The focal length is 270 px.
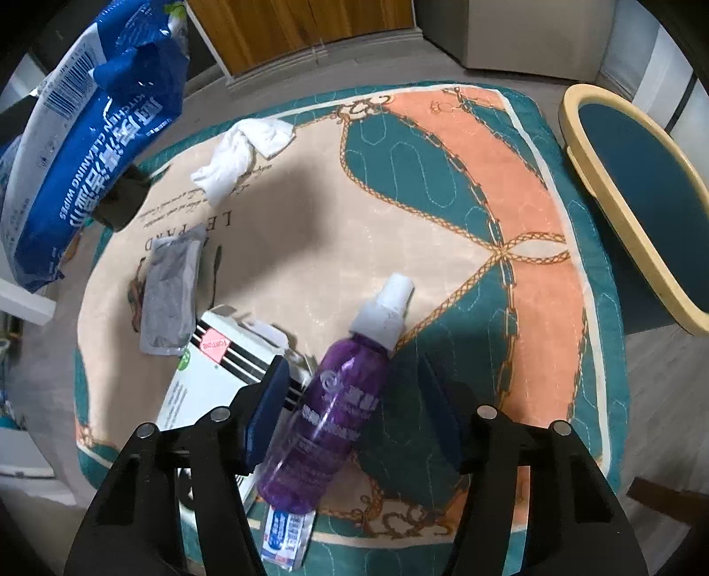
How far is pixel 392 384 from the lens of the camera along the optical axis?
5.10 inches

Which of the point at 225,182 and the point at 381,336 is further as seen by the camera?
the point at 225,182

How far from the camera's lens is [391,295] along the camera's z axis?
4.91 inches

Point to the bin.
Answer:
[638, 195]

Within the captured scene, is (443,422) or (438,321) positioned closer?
(443,422)

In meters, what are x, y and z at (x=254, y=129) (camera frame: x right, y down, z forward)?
(-0.086, -0.139, 0.191)

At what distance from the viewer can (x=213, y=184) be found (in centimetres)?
18.8

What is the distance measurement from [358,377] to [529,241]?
0.12 metres

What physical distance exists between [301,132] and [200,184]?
9.6 cm

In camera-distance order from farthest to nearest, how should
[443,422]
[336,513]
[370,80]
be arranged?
[370,80]
[336,513]
[443,422]

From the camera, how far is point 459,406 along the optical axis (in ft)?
0.25

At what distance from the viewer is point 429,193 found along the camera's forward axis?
0.16 metres

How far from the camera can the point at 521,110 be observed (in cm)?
15.8

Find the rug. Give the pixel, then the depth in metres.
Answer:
(443, 186), 0.157 metres

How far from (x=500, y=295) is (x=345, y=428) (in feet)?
0.33

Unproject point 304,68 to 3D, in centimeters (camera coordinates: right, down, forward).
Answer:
(-15.7, -69.8, 62.4)

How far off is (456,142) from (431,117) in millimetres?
34

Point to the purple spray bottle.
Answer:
(332,408)

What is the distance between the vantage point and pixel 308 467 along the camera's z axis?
97 millimetres

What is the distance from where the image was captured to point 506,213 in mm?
142
